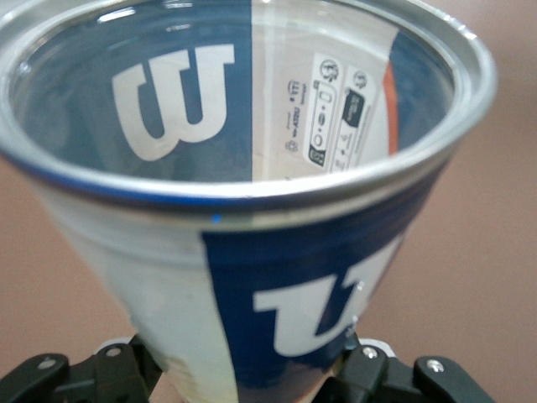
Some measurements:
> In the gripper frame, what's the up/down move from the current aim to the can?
Up 0.086m.
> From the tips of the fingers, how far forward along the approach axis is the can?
0.014m.
